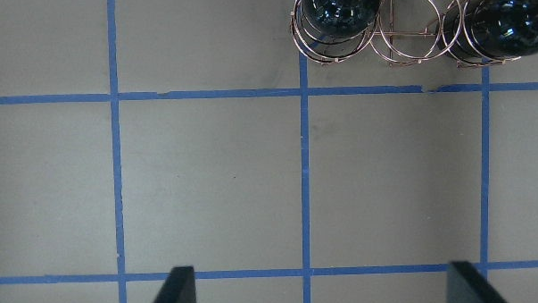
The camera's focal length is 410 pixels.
<question>is the glossy near-black wine bottle at (520, 18) left of the jaws
(yes/no)</question>
<answer>no</answer>
<question>Which way in the onboard image, up or down, gets the tool pointing at the glossy near-black wine bottle at (520, 18)?</question>
<answer>up</answer>
<question>Would the hand remain short of the glossy near-black wine bottle at (520, 18) following a 0.3 m forward move along its axis? (yes/no)</question>
<answer>no</answer>
